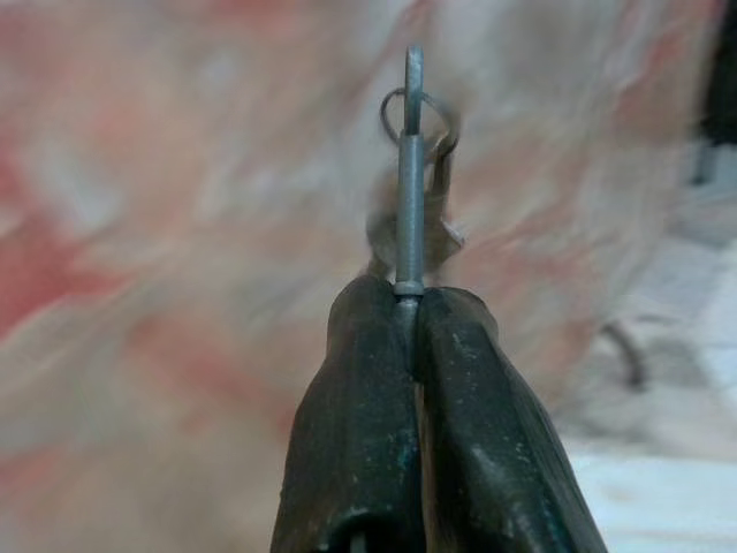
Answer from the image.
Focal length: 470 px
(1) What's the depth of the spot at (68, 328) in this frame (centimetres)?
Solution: 15.9 cm
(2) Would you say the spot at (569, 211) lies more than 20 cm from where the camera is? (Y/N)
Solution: Y
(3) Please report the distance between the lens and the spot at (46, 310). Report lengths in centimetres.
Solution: 15.3 cm
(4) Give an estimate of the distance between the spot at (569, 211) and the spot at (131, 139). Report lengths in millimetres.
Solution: 401 mm
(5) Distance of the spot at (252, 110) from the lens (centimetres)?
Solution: 18.0 cm
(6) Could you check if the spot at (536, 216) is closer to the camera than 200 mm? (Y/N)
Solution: N
